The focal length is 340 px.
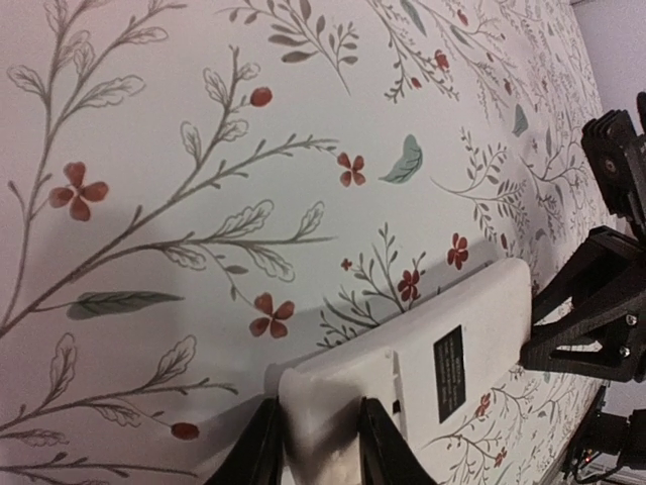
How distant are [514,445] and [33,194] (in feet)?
1.01

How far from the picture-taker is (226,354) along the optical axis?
0.292ft

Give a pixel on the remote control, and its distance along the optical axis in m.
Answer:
[444, 345], 0.112 m

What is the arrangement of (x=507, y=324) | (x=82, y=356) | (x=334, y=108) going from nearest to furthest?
1. (x=82, y=356)
2. (x=334, y=108)
3. (x=507, y=324)

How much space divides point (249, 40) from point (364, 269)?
84mm

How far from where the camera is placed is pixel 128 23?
7.3 cm

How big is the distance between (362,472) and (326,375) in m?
0.04

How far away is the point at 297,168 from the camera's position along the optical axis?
103mm

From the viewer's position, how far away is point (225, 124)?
0.295 feet

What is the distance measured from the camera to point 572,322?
136 mm

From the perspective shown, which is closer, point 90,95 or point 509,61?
point 90,95

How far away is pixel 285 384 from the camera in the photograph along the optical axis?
91 mm

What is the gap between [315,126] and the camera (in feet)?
0.35

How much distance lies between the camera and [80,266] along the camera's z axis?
0.07m

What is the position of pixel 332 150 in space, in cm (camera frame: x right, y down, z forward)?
(0.4, -2.8, 11.0)

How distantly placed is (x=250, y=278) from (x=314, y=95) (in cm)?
6.1

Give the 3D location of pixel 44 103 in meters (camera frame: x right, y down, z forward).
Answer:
(-0.068, -0.033, 0.062)

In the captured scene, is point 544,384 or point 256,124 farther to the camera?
point 544,384
